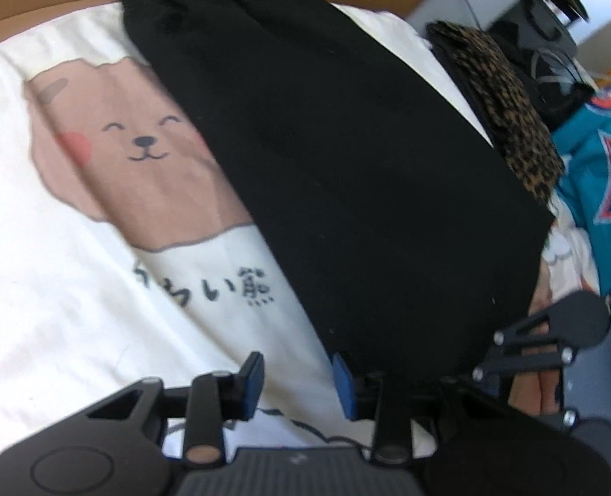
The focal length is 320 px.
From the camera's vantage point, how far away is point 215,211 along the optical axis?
200 mm

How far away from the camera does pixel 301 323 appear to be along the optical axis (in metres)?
0.196

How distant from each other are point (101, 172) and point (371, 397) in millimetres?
198

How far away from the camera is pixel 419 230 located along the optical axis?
25.7 centimetres

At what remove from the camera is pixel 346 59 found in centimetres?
32.1

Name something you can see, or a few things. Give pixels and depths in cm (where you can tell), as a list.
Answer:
- black garment (345, 173): 24.1 cm
- white sheet (41, 281): 13.7 cm
- teal patterned fabric (610, 173)
- leopard-print cloth (515, 121): 37.1 cm

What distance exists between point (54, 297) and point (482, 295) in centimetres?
33.4

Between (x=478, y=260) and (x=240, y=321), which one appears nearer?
(x=240, y=321)

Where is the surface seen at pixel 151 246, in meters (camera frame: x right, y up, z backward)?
(-0.090, 0.002, -0.172)

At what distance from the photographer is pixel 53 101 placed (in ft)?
0.556

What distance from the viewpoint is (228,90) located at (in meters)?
0.220

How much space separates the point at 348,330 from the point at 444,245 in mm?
127

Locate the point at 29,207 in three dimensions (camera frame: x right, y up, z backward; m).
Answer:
(-0.174, 0.031, -0.145)

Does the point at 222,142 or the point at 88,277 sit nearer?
the point at 88,277

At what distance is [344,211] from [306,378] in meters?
0.117

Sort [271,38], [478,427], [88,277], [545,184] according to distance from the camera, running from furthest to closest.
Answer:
[545,184], [271,38], [88,277], [478,427]

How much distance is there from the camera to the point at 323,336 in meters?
0.198

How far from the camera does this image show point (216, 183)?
0.208 m
